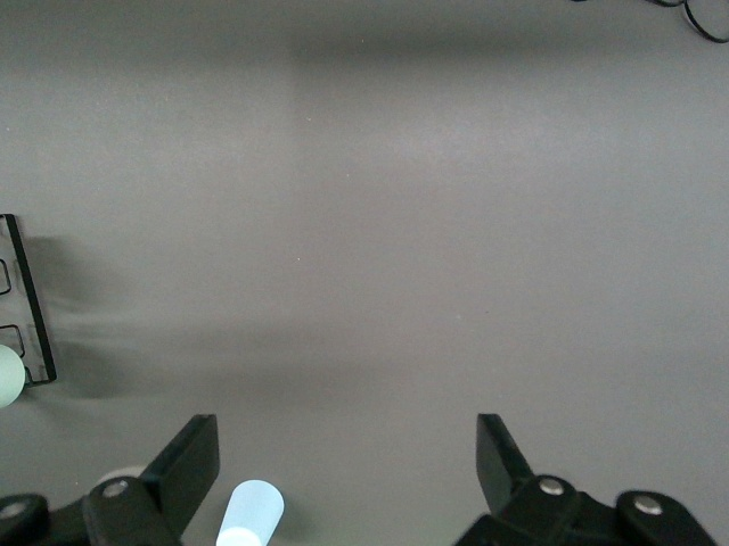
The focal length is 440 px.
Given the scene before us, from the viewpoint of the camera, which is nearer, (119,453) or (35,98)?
(35,98)

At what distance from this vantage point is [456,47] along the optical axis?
0.512 meters

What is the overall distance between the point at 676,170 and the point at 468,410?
39.5 cm

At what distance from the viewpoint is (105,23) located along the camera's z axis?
1.693ft

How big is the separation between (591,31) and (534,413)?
1.566 ft

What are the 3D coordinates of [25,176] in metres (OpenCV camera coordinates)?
(-0.430, -0.123, 0.549)

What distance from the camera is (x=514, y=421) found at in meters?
0.591

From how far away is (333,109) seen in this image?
0.527 m

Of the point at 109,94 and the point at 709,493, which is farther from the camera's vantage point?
the point at 709,493

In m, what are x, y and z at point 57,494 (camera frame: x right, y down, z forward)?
(-0.443, 0.314, 0.624)

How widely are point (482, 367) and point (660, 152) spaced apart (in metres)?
0.341

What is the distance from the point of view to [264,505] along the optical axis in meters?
0.581

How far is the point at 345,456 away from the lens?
605 millimetres

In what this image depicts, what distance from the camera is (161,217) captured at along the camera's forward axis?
0.554m

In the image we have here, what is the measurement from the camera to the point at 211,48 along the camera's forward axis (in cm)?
51.8

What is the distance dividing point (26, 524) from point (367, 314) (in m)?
0.480

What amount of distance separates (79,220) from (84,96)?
0.499 ft

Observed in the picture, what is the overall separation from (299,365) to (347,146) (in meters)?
0.289

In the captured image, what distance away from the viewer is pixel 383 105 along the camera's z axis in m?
0.525

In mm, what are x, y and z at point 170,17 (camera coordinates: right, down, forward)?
(-232, -303, 513)

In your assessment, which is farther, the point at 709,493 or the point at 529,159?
the point at 709,493
